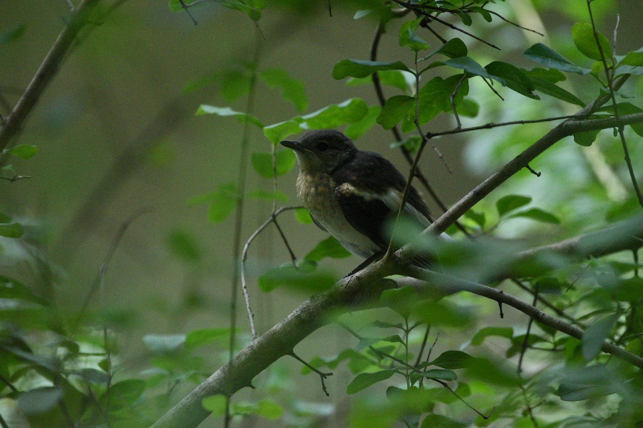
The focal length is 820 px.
point x=365, y=165 depth value: 51 centimetres
the bird seen at x=353, y=193 depth value: 49 centimetres
point x=498, y=148 depth value: 62 centimetres
point x=538, y=180 depth value: 60 centimetres
point x=119, y=20 depth value: 29 centimetres
range the bird seen at x=353, y=193 to point x=498, y=148: 18 centimetres
point x=538, y=180 distance from point x=119, y=20: 40 centimetres
